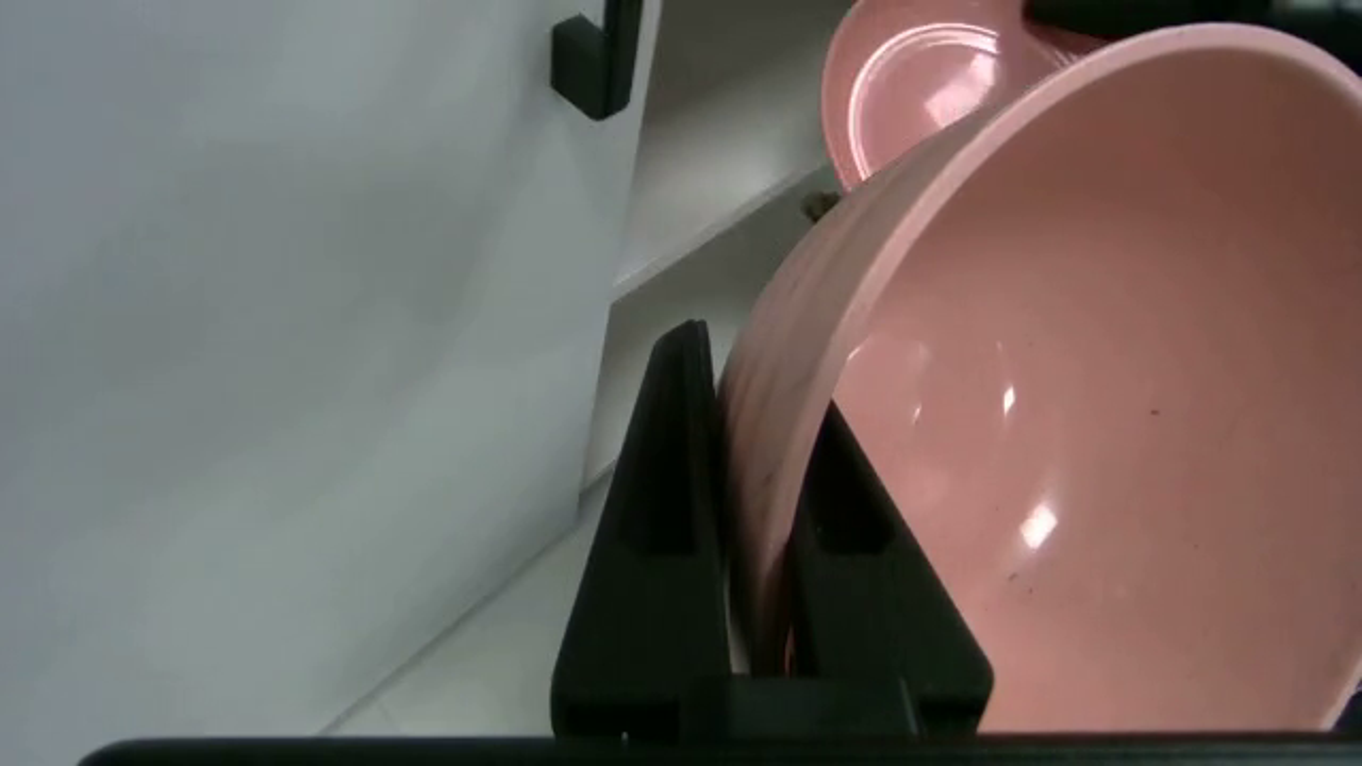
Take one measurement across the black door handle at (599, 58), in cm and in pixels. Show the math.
Actual size ≈ 2.3 cm
Endpoints: (552, 54), (635, 62)
Size in the image = √((635 − 552)² + (62 − 54)²) = 83 px
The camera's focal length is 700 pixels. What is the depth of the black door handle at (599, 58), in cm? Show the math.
Distance = focal length × actual size ÷ size in the image = 700 × 2.3 ÷ 83 = 19.4 cm
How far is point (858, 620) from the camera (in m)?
0.071
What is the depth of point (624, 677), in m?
0.069
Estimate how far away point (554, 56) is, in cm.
19.7
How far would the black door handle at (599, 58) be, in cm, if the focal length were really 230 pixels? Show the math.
Distance = focal length × actual size ÷ size in the image = 230 × 2.3 ÷ 83 = 6.4 cm
